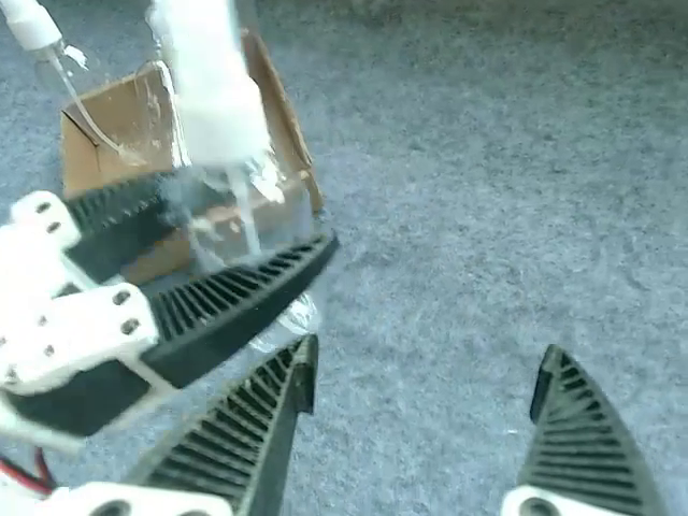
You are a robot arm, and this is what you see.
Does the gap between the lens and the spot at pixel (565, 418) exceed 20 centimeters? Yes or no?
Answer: no
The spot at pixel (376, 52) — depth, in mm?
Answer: 383 millimeters
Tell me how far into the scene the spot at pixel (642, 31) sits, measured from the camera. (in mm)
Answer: 344 millimeters
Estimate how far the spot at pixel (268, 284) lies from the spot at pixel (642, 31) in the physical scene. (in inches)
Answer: 13.8 inches
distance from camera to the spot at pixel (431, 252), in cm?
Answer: 29.7 centimeters
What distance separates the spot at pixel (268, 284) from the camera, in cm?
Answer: 14.0 centimeters
